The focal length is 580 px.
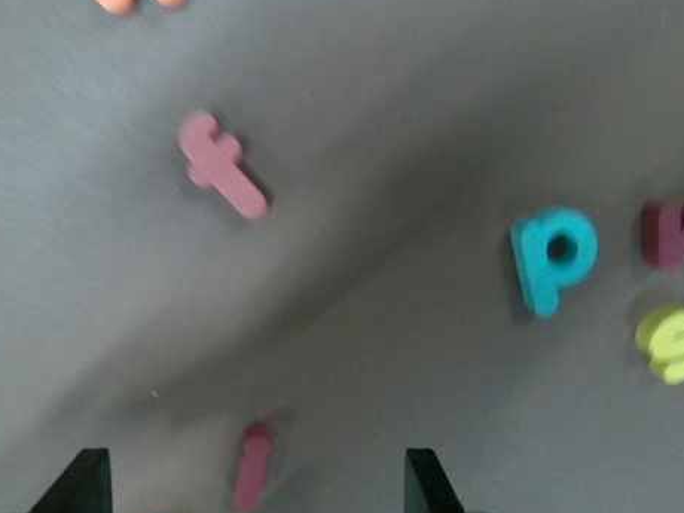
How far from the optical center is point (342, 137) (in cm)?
17.2

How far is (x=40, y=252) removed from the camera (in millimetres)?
164

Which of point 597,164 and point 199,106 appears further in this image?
point 597,164

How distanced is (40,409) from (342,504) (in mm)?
106

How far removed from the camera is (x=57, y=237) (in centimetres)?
16.4

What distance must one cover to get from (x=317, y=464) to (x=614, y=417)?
4.22 inches

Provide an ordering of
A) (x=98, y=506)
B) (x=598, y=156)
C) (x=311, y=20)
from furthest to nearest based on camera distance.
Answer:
1. (x=598, y=156)
2. (x=311, y=20)
3. (x=98, y=506)

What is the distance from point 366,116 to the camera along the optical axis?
6.76 inches

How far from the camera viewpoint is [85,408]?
17.7cm

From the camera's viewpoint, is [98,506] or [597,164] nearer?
[98,506]

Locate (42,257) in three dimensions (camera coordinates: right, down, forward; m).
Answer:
(-0.089, 0.000, 0.164)

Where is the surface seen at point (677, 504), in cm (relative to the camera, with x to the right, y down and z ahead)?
(12.5, 9.3, 22.7)

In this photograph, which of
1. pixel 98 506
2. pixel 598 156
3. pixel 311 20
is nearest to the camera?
pixel 98 506

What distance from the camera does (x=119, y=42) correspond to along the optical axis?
15.4 cm

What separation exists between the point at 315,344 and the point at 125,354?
2.37 inches

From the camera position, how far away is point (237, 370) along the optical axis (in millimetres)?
184

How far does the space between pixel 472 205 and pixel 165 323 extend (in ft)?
0.34

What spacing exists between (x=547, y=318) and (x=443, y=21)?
10.2 cm

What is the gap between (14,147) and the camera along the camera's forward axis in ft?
0.51

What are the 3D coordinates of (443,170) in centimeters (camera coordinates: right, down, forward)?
(3.1, -2.7, 18.0)

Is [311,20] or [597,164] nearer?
[311,20]

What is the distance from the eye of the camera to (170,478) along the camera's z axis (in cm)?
18.8

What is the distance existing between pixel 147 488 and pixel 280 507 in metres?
0.05
